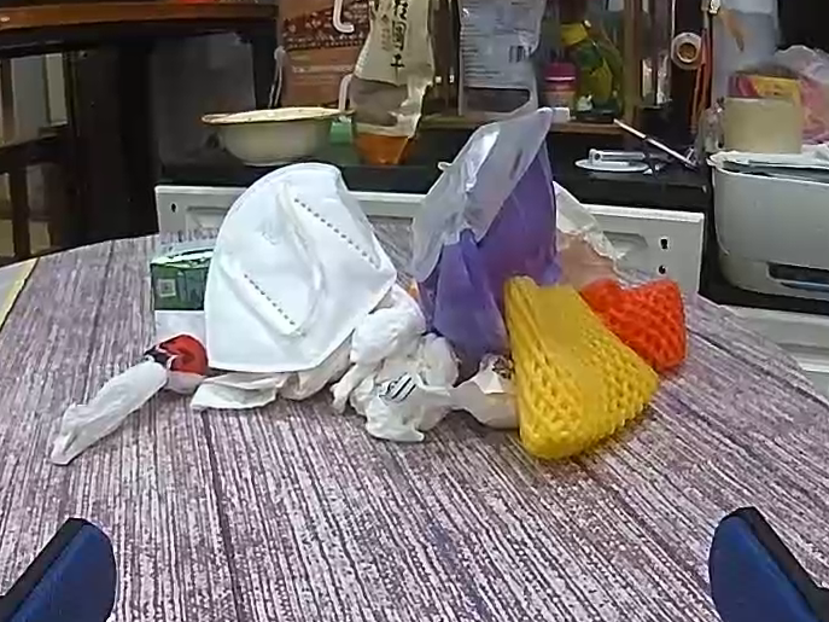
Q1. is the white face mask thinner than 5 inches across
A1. yes

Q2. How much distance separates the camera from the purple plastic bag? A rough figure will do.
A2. 13 inches.

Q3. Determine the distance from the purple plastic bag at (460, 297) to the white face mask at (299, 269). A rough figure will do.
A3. Approximately 4 inches.

